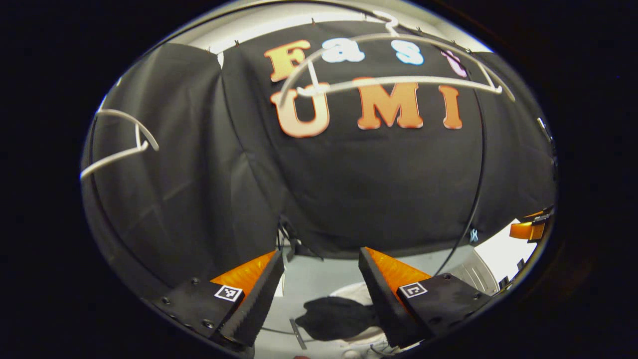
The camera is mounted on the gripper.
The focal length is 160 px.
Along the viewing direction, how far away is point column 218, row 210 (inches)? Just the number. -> 26.0
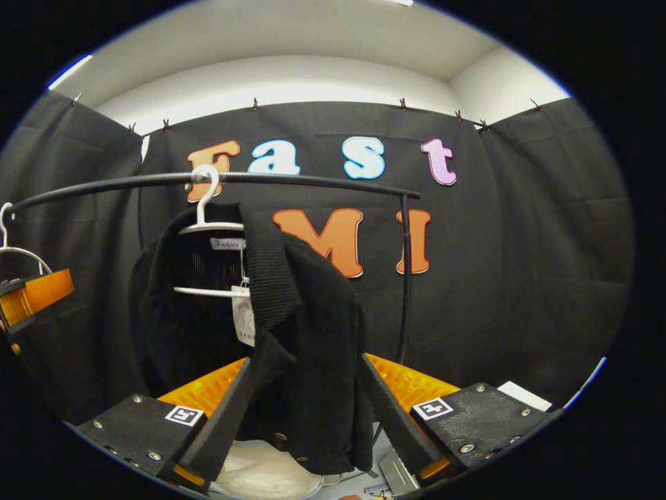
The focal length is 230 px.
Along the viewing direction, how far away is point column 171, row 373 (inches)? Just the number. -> 9.3
